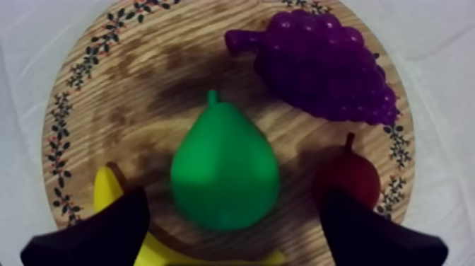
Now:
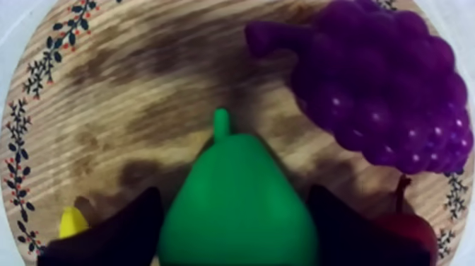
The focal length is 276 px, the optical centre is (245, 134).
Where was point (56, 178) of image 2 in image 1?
[90, 149]
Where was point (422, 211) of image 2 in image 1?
[370, 160]
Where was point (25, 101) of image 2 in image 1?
[68, 93]
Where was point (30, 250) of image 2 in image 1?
[63, 212]
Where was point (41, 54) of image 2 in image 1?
[82, 58]
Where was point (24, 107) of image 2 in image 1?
[67, 97]
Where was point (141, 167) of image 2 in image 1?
[157, 134]
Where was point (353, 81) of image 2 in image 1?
[290, 59]
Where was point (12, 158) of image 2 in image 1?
[54, 136]
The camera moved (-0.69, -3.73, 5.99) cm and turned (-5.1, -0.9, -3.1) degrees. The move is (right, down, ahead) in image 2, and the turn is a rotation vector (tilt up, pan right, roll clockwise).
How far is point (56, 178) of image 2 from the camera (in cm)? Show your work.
Match in image 1: (90, 149)
Lens distortion: too large to triangulate
Depth by eye ≈ 12.8 cm
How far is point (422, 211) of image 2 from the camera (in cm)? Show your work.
Match in image 1: (370, 160)
Lens distortion: too large to triangulate
Depth by eye ≈ 13.3 cm
